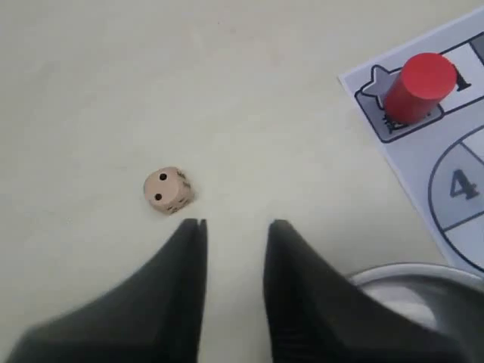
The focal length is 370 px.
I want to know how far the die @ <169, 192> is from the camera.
About 28 cm.
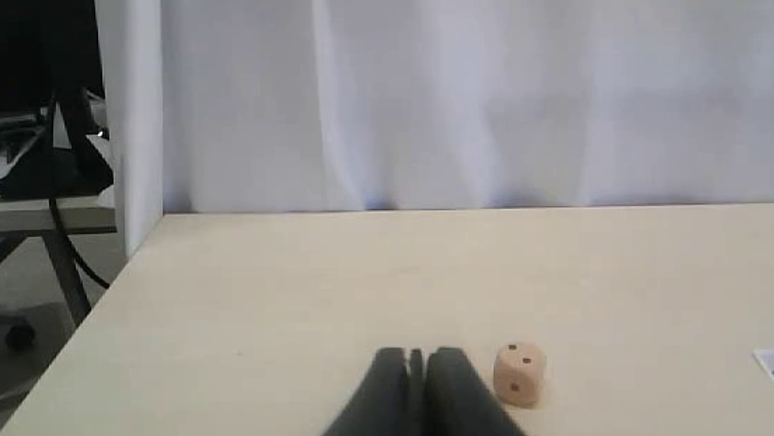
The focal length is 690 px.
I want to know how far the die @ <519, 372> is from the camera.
About 42 cm.
